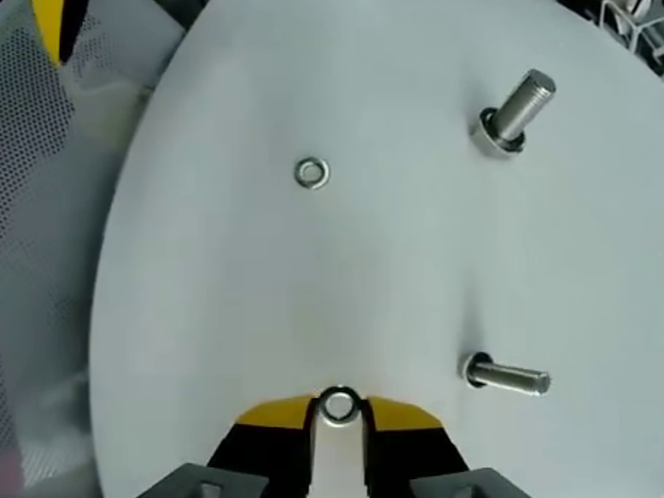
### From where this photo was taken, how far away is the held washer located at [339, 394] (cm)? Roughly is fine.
Approximately 12 cm.

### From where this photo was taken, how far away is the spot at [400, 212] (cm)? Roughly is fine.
Approximately 16 cm.

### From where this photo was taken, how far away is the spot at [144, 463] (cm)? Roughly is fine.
Approximately 12 cm.

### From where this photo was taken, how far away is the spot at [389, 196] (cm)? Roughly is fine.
Approximately 16 cm.

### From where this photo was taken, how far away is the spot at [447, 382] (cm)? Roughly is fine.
Approximately 14 cm.

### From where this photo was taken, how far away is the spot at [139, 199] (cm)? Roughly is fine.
Approximately 16 cm.

